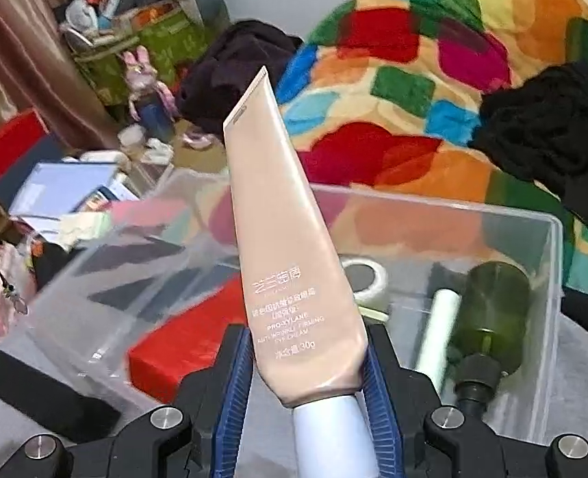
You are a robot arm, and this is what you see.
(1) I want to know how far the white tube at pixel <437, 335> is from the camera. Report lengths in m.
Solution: around 0.213 metres
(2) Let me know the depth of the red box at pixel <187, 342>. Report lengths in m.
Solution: around 0.234 metres
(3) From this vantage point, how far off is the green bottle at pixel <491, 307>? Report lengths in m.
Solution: around 0.191 metres
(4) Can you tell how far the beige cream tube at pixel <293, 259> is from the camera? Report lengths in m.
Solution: around 0.122 metres
